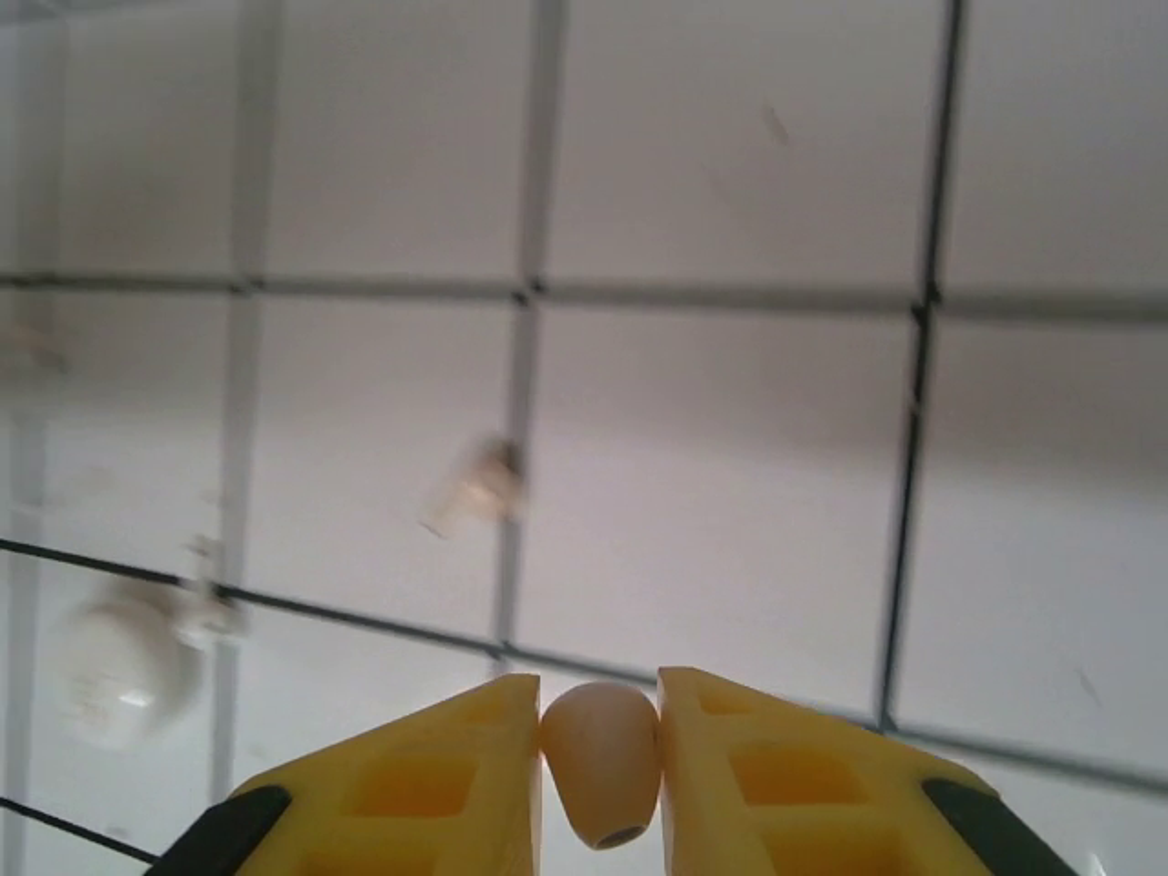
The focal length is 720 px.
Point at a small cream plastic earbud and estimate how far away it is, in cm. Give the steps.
Position in the image: (597, 730)
Endpoints: (582, 685), (637, 834)
Span in pixels = √((637 − 582)² + (834 − 685)²) = 159 px
Real span ≈ 1.8 cm
Distance from the camera = focal length × real span / span in pixels = 720 × 1.8 / 159 = 8.2 cm
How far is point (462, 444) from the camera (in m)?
0.205
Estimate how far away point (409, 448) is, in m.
0.211
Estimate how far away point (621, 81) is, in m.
0.187
